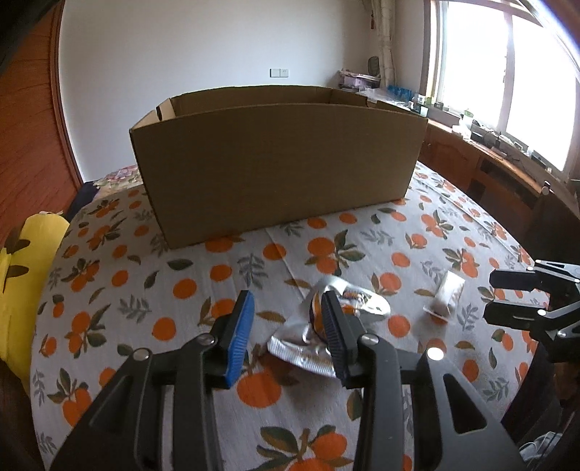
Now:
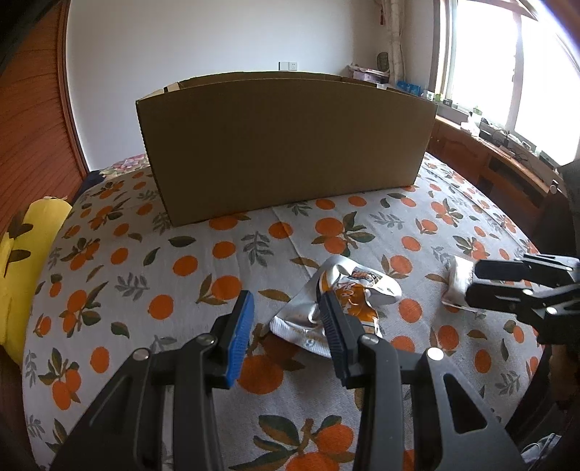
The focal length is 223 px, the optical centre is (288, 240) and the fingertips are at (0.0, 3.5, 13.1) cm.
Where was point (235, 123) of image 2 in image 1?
[228, 151]
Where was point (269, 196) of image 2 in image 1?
[262, 218]
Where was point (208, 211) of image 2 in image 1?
[204, 234]
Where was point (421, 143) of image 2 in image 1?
[412, 158]
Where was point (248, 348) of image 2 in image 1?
[248, 367]
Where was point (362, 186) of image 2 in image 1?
[353, 202]
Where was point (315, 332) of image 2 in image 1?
[309, 350]
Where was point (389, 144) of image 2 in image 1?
[379, 162]
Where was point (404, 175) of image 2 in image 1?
[395, 190]
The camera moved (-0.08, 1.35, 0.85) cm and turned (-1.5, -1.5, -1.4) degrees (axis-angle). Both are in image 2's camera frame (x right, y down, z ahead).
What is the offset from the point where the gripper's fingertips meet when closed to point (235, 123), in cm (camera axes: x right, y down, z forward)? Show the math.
Same point in image 1: (228, 151)
Lens distortion: too large to triangulate
Estimated depth ≈ 14.4 cm
Right of the camera ≈ -3.8 cm
Down from the camera ≈ -8.6 cm
Offset = (right, down, depth) − fingertips = (-3.8, -8.6, 14.4) − (0.0, 3.5, 13.1) = (-3.8, -12.1, 1.3) cm
Between the fingers? no
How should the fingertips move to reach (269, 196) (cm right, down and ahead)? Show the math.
Same point in image 1: (262, 218)
Lens distortion: small
With the camera's turn undone = (262, 218) rotated by (1.5, 1.5, 1.4) degrees = (268, 212)
Parallax in y = 212 − 196 = 16 px
Pixels from centre = 212 − 240 = -28 px
Depth = (focal length × move down − pixels from centre × move ahead) ÷ parallax = (223 × 1.35 − (-28) × 0.85) ÷ 16 = (301.05 − (-23.8)) ÷ 16 = 324.85 ÷ 16 = 20.3 cm
Right of the camera = (x − centre x) × depth ÷ focal length = (269 − 288) × 20.3 ÷ 223 = -1.7 cm
Down from the camera = (y − centre y) × depth ÷ focal length = (196 − 240) × 20.3 ÷ 223 = -4.0 cm
Offset = (right, down, depth) − fingertips = (-1.7, -4.0, 20.3) − (0.0, 3.5, 13.1) = (-1.7, -7.5, 7.2) cm
Between the fingers? no
